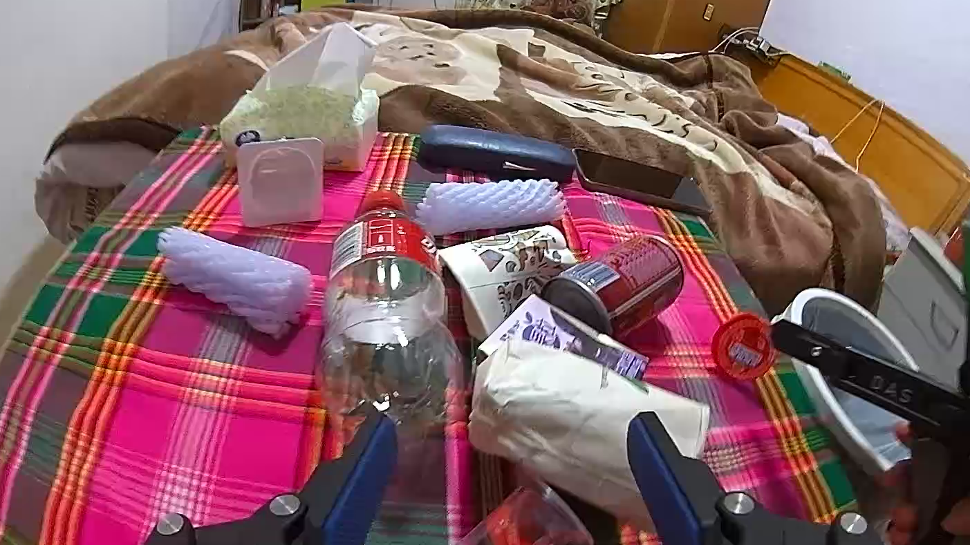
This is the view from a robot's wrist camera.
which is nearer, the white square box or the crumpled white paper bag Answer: The crumpled white paper bag.
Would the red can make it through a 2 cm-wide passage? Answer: No.
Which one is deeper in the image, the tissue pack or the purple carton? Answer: The tissue pack.
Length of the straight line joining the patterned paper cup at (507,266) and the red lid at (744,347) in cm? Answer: 15.8 cm.
